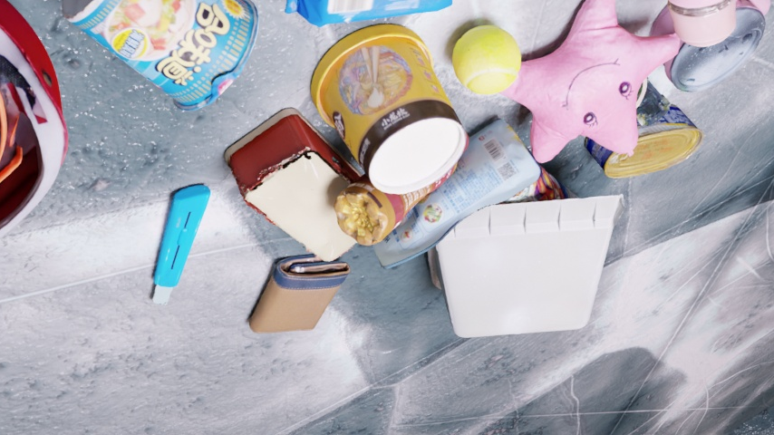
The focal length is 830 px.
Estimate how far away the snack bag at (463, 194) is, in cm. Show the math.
Edges: (373, 248), (527, 148)
Physical size: about 19.3 cm
Size in pixels = sqrt((527 - 373)^2 + (248 - 148)^2) = 184 px
Depth = focal length * physical size / size in pixels = 830 * 19.3 / 184 = 87.1 cm
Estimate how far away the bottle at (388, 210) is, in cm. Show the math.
Edges: (334, 207), (466, 144)
Physical size: about 14.3 cm
Size in pixels = sqrt((466 - 334)^2 + (207 - 144)^2) = 146 px
Depth = focal length * physical size / size in pixels = 830 * 14.3 / 146 = 81.3 cm
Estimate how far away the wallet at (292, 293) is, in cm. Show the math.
Edges: (251, 329), (348, 265)
Physical size: about 13.5 cm
Size in pixels = sqrt((348 - 251)^2 + (329 - 265)^2) = 116 px
Depth = focal length * physical size / size in pixels = 830 * 13.5 / 116 = 96.6 cm
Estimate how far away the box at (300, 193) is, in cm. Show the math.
Edges: (246, 133), (355, 244)
Physical size: about 15.1 cm
Size in pixels = sqrt((355 - 246)^2 + (244 - 133)^2) = 156 px
Depth = focal length * physical size / size in pixels = 830 * 15.1 / 156 = 80.3 cm
